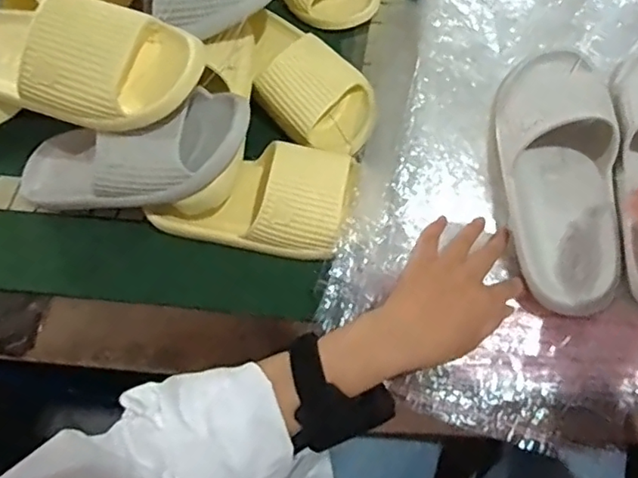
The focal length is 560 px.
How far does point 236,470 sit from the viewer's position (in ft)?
1.320

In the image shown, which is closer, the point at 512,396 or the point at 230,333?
the point at 512,396

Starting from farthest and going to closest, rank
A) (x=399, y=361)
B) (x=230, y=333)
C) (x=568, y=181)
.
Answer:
(x=230, y=333) > (x=568, y=181) > (x=399, y=361)

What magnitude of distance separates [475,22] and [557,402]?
0.378 m

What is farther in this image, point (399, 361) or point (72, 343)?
point (72, 343)

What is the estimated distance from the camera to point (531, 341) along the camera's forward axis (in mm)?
475

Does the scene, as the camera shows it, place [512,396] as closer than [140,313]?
Yes

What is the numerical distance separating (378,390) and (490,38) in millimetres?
364

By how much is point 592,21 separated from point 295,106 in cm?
32.3

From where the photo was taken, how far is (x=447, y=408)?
50.4 centimetres

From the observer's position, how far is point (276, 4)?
0.640 meters

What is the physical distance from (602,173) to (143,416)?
40.9 cm

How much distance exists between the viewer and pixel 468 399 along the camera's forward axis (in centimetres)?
49.9

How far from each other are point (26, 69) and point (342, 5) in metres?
0.330

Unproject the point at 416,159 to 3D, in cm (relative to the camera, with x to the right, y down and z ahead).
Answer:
(9.3, -7.5, 51.9)

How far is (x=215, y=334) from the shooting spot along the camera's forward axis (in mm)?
563

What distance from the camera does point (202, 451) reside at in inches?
15.55

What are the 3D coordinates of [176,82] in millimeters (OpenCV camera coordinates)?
(-121, -136, 495)

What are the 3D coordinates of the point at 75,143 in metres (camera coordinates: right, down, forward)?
(-0.246, -0.102, 0.616)

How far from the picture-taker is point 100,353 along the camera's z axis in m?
0.577

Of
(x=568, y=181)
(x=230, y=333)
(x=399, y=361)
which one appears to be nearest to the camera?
(x=399, y=361)

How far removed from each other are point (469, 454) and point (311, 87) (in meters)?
0.474

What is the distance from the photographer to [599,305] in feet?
1.488
